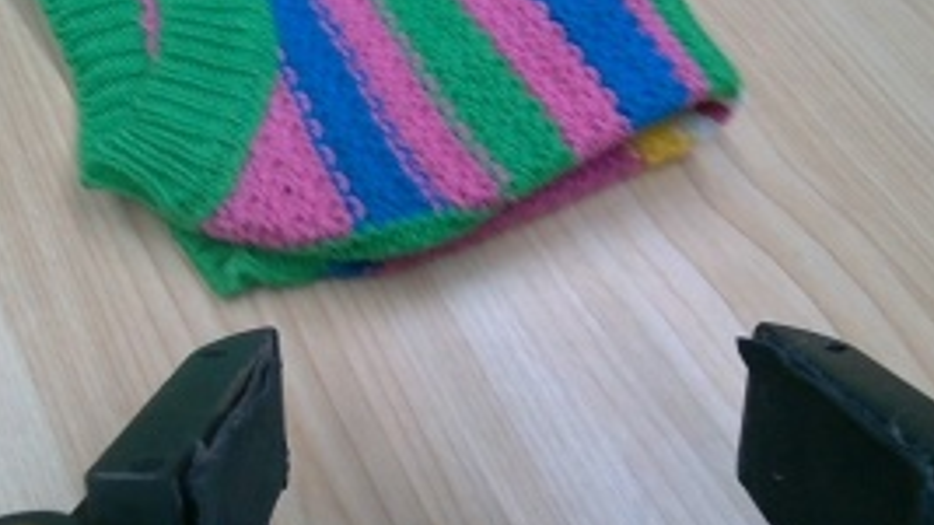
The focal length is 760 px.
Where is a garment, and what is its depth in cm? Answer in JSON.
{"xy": [376, 71], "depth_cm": 15.4}
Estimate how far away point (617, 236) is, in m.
0.169
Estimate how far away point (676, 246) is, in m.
0.171
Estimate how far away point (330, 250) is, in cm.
14.3
